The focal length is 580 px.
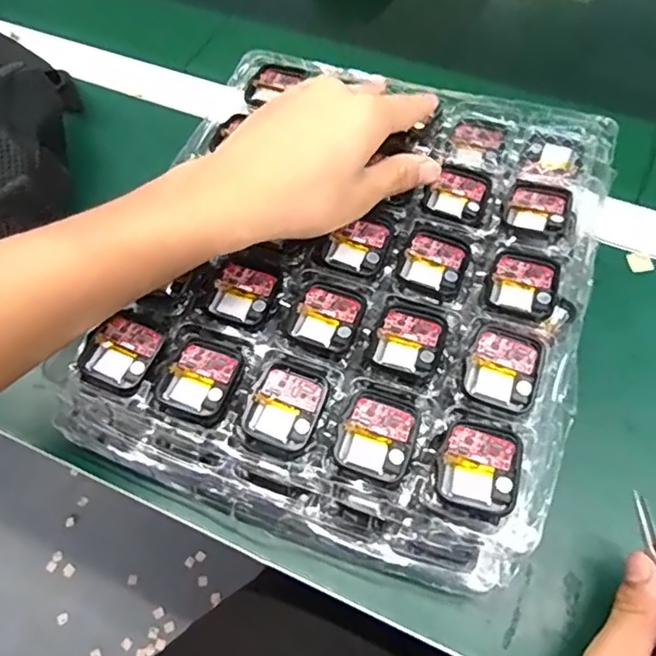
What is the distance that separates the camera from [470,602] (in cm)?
32.4

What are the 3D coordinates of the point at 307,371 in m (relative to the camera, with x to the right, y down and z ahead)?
(-0.011, 0.023, 0.306)

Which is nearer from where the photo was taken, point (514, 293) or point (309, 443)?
point (309, 443)

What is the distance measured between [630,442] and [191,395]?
0.876ft

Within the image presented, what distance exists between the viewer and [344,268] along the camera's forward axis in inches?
13.36

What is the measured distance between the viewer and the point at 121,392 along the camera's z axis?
30.6 cm

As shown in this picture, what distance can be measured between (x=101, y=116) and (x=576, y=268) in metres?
0.422

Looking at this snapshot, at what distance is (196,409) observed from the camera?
0.985 feet

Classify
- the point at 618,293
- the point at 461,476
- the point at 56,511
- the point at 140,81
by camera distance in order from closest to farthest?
the point at 461,476, the point at 618,293, the point at 140,81, the point at 56,511

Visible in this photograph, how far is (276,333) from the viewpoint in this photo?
317 mm

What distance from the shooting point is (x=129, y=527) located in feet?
3.355

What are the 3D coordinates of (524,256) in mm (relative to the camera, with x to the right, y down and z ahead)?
(114, -41, 334)

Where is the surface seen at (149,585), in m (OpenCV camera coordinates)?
(-0.304, 0.441, 0.988)

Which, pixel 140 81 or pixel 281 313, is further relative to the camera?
pixel 140 81

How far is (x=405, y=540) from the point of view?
292 millimetres

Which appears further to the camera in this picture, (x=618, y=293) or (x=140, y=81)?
(x=140, y=81)

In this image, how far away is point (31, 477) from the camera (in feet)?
3.501

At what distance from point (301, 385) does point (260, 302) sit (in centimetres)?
5.6

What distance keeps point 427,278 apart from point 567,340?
0.083 m

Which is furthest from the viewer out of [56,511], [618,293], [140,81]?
[56,511]

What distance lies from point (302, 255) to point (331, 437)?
4.39 inches

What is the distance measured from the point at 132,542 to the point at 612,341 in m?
0.899

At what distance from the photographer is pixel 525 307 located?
318mm
